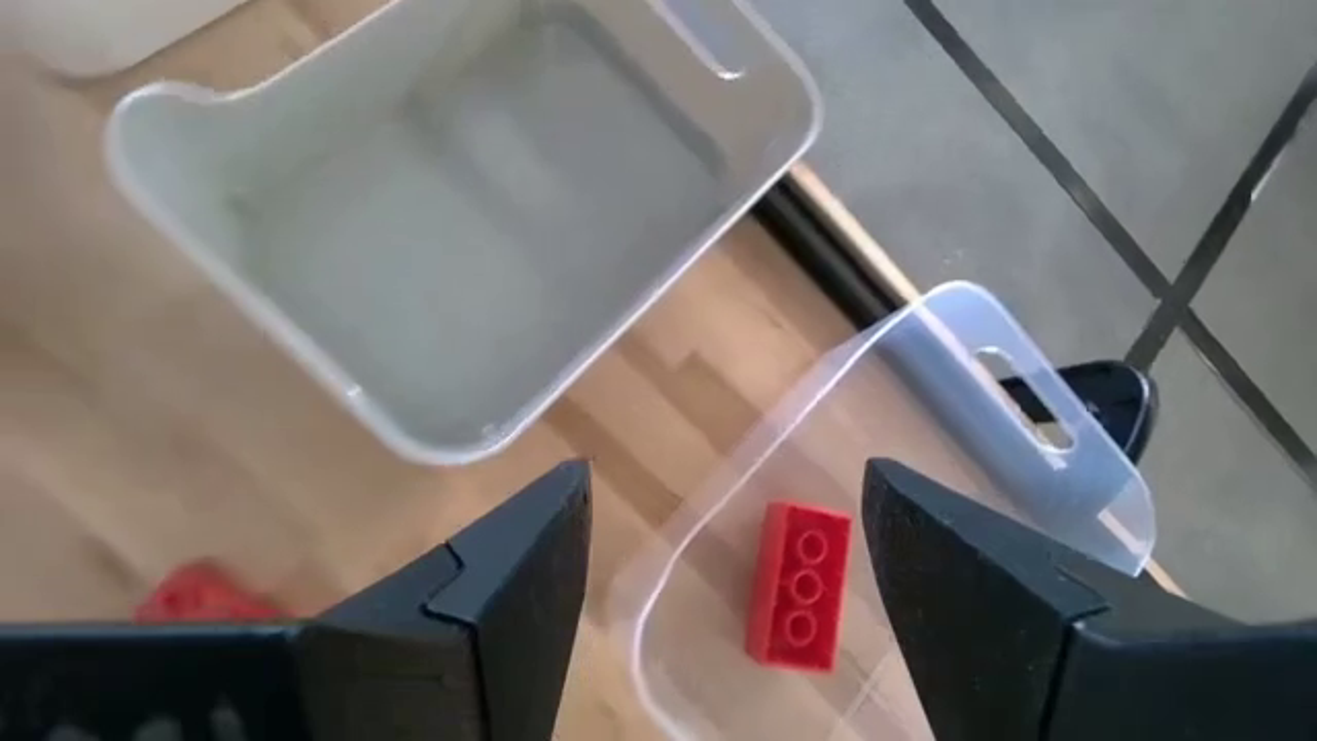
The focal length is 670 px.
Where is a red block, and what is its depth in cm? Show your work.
Pixel: (793, 630)
Edges: (789, 665), (807, 508)
Size in the image = √((807 − 789)² + (665 − 508)²) = 158 px
Physical size ≈ 6.3 cm
Depth = focal length × physical size ÷ size in the image = 670 × 6.3 ÷ 158 = 26.7 cm
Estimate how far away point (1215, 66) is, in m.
1.977
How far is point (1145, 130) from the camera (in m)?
1.802
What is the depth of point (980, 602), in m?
0.073
